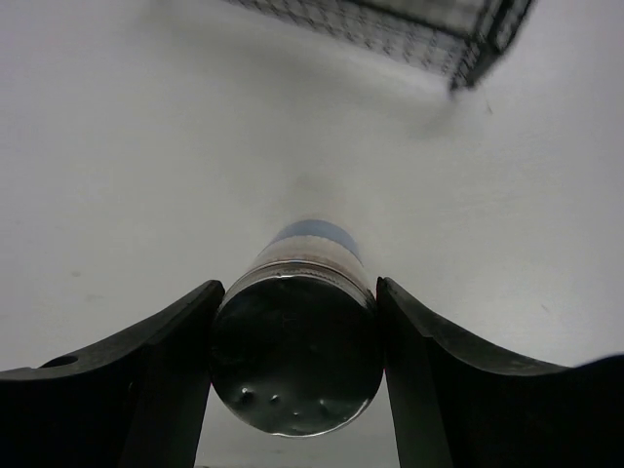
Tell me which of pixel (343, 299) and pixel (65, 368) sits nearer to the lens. Pixel (65, 368).
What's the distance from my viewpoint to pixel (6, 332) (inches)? 15.3 inches.
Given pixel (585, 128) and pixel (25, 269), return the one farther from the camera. Pixel (25, 269).
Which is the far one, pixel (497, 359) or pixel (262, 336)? Pixel (262, 336).
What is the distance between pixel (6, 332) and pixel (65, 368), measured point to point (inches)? 16.8 inches.
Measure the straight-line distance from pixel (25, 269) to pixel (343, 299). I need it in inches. 15.4 inches.
